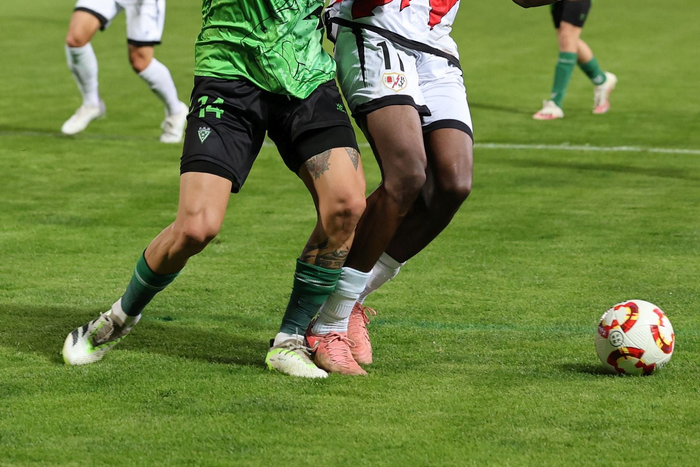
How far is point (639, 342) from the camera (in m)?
8.91
